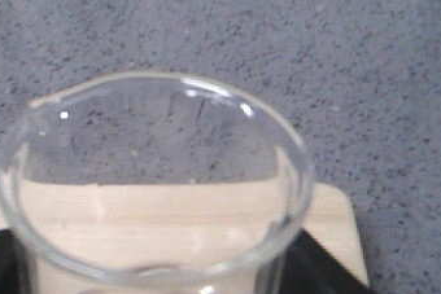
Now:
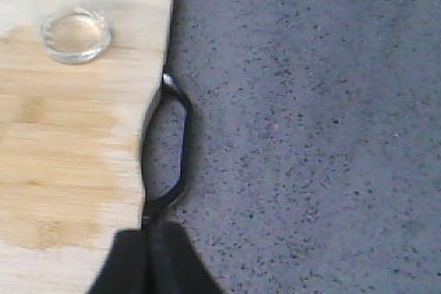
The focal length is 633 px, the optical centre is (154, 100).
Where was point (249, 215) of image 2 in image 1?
out of view
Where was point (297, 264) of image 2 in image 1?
out of view
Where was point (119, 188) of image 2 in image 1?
out of view
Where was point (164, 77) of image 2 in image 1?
out of view
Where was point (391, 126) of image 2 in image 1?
out of view
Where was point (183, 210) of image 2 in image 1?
out of view
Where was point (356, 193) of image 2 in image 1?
out of view
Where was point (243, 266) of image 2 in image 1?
out of view
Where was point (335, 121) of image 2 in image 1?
out of view
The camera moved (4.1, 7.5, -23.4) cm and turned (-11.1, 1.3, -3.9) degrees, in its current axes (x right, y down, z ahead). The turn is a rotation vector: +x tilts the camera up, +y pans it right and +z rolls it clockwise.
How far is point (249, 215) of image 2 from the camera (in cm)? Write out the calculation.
Same point in image 1: out of view, so can't triangulate
Estimated depth ≈ 33.2 cm
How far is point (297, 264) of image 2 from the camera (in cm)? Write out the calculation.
Same point in image 1: out of view, so can't triangulate
Estimated depth ≈ 31.4 cm
